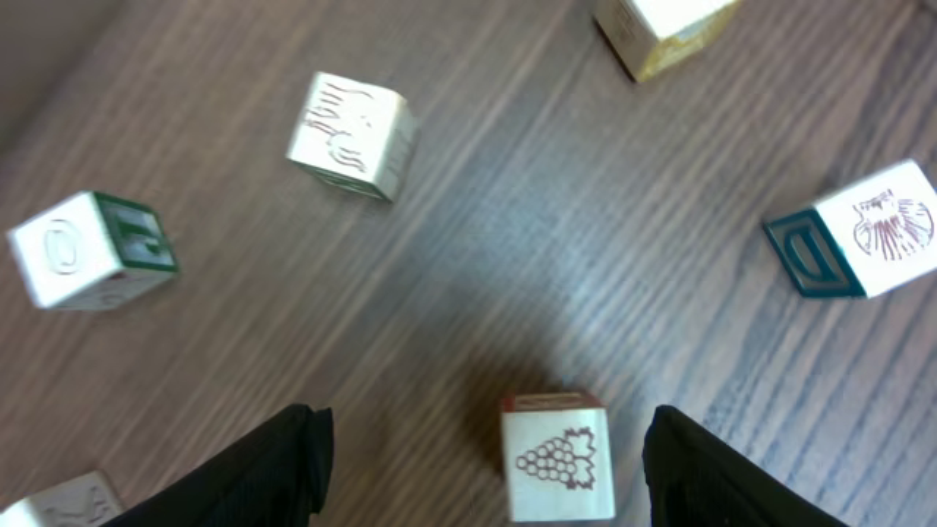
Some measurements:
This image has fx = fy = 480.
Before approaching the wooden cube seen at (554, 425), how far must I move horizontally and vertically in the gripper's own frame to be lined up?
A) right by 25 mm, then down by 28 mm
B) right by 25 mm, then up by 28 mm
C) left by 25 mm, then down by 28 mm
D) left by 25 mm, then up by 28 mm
A
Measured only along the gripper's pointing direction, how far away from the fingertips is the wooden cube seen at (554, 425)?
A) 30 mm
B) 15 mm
A
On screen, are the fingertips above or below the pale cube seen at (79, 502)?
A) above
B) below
A
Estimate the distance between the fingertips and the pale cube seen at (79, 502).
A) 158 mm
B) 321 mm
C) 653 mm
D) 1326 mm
A
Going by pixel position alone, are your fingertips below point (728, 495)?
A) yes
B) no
B
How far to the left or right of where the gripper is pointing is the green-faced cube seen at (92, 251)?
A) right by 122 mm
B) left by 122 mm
B
